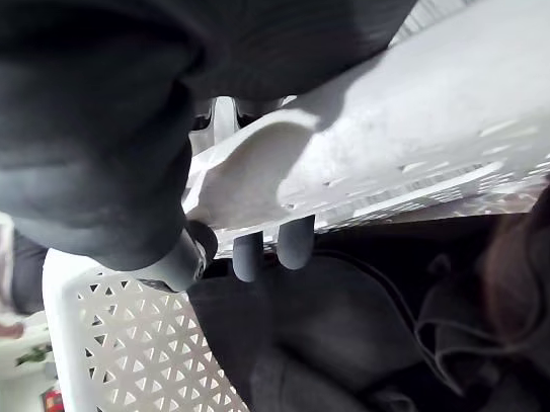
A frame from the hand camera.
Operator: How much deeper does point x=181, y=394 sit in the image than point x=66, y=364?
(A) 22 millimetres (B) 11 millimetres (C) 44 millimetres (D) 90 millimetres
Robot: C
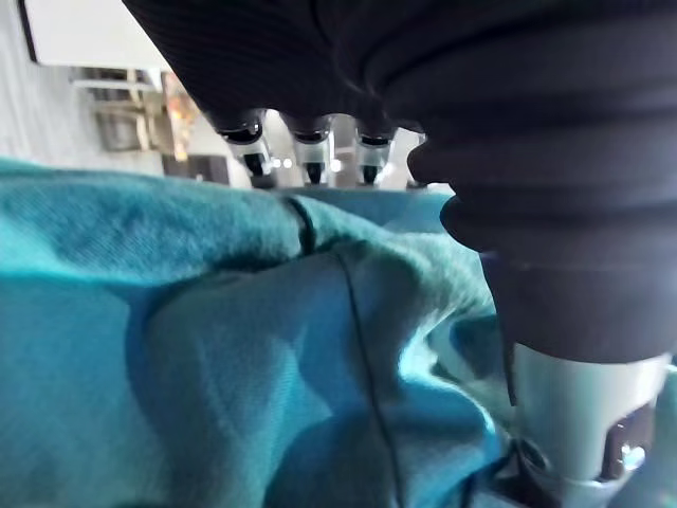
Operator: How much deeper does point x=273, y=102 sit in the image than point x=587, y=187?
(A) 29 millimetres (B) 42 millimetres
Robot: B
